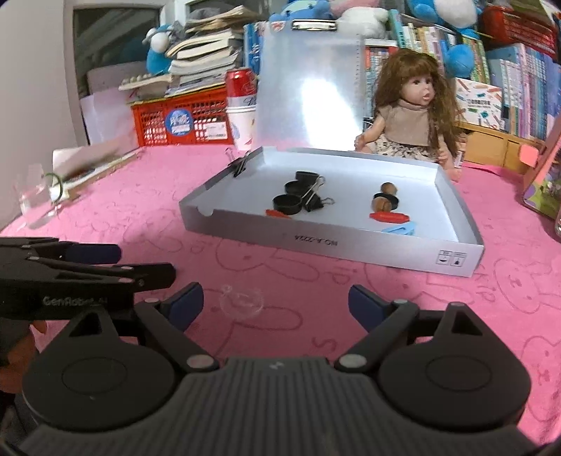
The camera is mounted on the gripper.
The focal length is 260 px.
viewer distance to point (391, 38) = 0.430 metres
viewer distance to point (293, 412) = 0.040 metres
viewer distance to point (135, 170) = 0.501 metres
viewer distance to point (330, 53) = 0.454 metres
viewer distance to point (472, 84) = 0.370 metres
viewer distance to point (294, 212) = 0.293 metres
